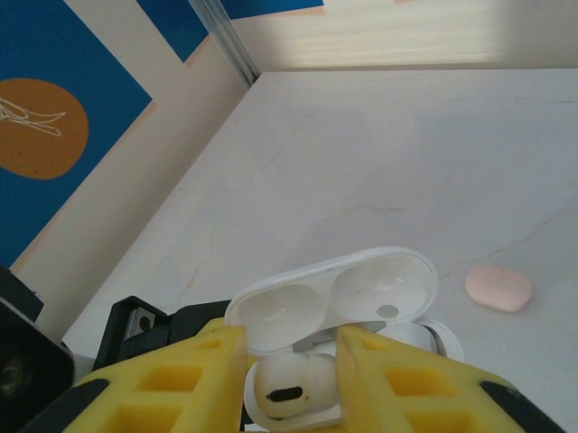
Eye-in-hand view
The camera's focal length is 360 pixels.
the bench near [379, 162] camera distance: 54 cm
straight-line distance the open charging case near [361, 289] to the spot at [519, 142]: 47 cm
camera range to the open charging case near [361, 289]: 10 cm
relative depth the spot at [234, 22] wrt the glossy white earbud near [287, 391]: 68 cm
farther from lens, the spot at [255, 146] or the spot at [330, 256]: the spot at [255, 146]
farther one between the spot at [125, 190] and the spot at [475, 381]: the spot at [125, 190]
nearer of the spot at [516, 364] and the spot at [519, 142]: the spot at [516, 364]
